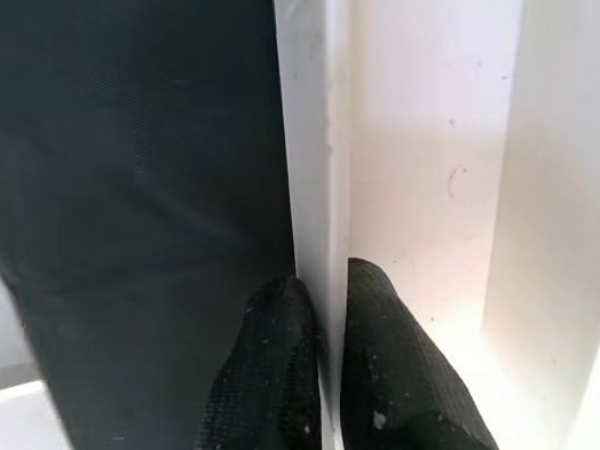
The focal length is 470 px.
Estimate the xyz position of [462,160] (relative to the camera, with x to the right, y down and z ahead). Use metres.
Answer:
(0.043, -0.017, 0.128)

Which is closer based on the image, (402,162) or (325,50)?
(325,50)

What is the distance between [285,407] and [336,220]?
0.03 m

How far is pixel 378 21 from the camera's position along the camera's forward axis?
109 mm

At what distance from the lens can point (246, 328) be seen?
0.236ft

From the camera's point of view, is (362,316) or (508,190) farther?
(508,190)

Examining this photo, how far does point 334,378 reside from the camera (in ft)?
0.25

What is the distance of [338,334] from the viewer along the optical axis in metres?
0.08

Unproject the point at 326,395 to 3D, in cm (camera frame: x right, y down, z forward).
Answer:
(0.4, 2.9, 7.8)

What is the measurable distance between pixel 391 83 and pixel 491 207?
0.05m

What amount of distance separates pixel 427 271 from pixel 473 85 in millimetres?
53

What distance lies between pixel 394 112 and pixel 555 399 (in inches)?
3.54

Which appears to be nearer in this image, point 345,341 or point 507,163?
point 345,341

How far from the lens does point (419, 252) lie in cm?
13.5

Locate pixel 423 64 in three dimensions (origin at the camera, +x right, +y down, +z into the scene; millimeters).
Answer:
(30, -39, 116)

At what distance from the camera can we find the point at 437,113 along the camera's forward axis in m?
0.12

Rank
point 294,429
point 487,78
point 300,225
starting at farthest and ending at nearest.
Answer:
point 487,78, point 300,225, point 294,429

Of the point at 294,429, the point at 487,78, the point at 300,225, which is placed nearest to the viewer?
the point at 294,429

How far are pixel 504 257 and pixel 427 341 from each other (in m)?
0.08

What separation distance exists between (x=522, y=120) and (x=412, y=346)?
0.278 feet

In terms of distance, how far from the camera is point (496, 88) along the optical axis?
12.4 cm

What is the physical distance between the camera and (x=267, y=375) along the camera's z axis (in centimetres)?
6.3

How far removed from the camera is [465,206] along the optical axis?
133 millimetres
